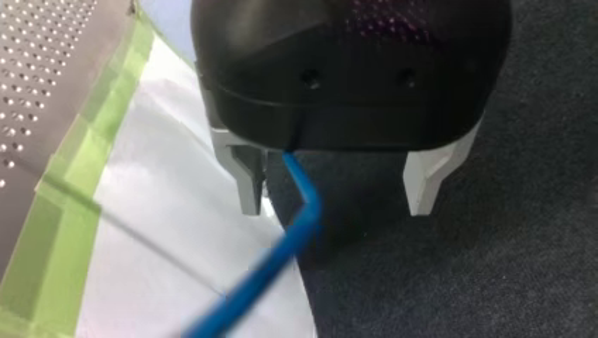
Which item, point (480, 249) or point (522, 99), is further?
point (522, 99)

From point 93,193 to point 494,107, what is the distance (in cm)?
53.1

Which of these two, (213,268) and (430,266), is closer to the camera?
(213,268)

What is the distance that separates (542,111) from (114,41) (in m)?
0.569

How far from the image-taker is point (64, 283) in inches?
10.96

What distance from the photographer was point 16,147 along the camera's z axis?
1.020 ft

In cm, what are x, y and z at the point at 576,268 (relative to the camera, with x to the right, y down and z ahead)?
(27.6, 8.7, 43.5)

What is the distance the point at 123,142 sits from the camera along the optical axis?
42.8 cm

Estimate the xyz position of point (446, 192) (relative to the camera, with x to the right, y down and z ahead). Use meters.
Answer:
(0.201, 0.014, 0.605)

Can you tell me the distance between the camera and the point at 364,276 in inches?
24.00

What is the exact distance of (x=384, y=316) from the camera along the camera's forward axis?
561mm

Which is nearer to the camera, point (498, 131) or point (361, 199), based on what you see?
point (498, 131)

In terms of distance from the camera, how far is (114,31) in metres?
0.551

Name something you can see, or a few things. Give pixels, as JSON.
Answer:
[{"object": "blue cable", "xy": [301, 211]}]

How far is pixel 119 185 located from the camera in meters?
0.384

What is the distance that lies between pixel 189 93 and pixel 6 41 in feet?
0.994

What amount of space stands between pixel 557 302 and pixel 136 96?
503mm

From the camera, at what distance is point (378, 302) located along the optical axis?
1.893 ft
